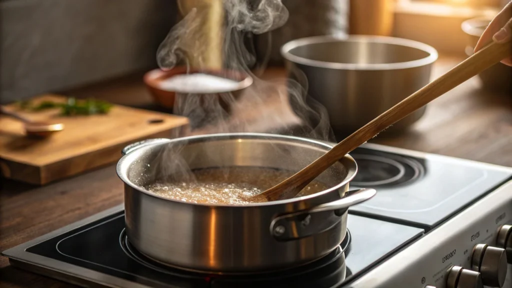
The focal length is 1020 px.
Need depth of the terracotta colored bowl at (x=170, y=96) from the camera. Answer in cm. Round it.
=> 154 centimetres
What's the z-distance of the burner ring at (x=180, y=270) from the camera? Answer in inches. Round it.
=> 36 inches
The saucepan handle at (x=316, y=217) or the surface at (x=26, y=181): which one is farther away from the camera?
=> the surface at (x=26, y=181)
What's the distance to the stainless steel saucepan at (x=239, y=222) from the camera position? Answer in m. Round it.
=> 0.87 metres
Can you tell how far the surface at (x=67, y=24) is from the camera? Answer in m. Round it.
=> 1.74 metres
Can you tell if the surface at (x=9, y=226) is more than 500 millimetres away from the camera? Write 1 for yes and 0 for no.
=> 1
